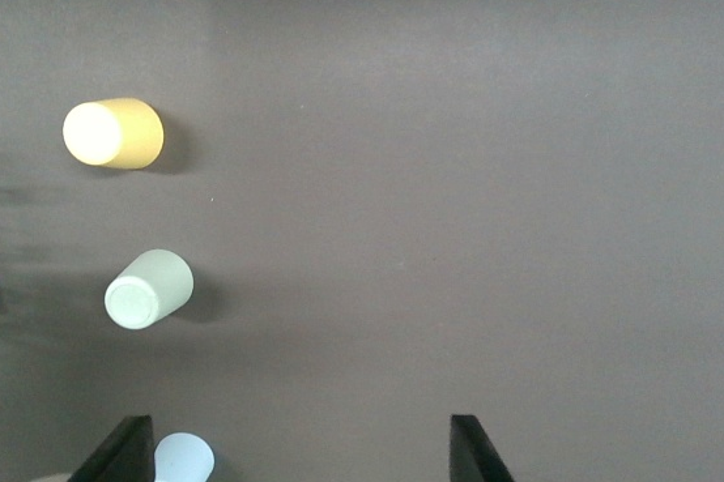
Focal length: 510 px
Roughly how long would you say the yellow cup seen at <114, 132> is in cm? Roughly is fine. About 10 centimeters
